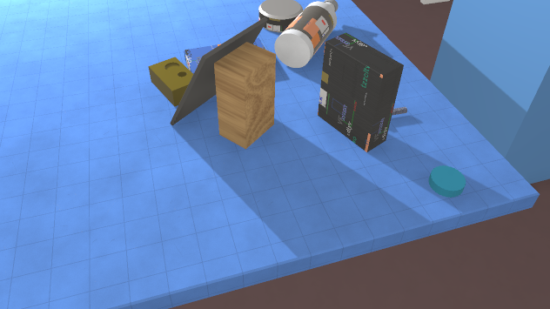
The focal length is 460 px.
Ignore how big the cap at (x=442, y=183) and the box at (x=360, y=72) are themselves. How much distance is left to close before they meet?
0.079 m

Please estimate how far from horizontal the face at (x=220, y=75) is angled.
90°

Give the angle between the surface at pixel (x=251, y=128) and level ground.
90°

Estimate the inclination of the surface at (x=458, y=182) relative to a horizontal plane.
0°

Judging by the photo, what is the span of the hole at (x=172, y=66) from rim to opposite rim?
0.024 m

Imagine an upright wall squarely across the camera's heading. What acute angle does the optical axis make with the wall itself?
45°

